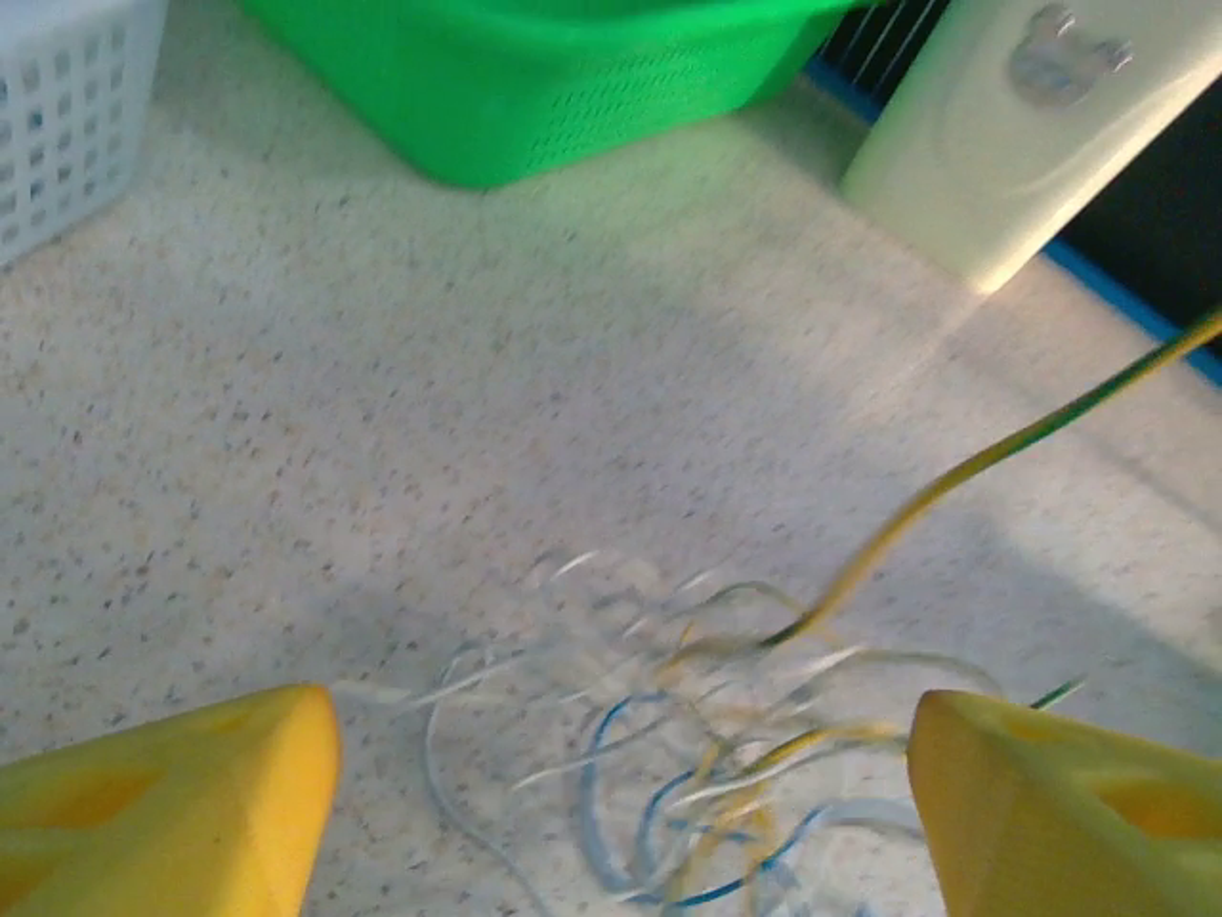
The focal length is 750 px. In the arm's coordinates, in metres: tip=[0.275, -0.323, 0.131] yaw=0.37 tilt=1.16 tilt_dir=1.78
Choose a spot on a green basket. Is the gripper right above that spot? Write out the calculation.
Green basket: pixel (556, 79)
Going straight down, the gripper lands at: (456, 879)
Gap right in the picture ≈ -0.010 m (measured parallel to the ground, though from here the point appears right of the landing spot)
Gap up in the picture ≈ 0.258 m
Picture right, in the arm's axes = (cos(yaw), sin(yaw)) = (cos(0.37), sin(0.37)) = (0.932, 0.362)
Picture up, in the arm's axes = (-sin(yaw), cos(yaw)) = (-0.362, 0.932)
Move = gap right · picture right + gap up · picture up = -0.010 · (0.932, 0.362) + 0.258 · (-0.362, 0.932) = (-0.103, 0.237) m
Target = tip + move = (0.275, -0.323) + (-0.103, 0.237) = (0.172, -0.086) m
Length of the move = √((-0.103)² + 0.237²) = 0.258 m
Lined up (within 0.02 m)? 0.258 ≥ 0.02, so no
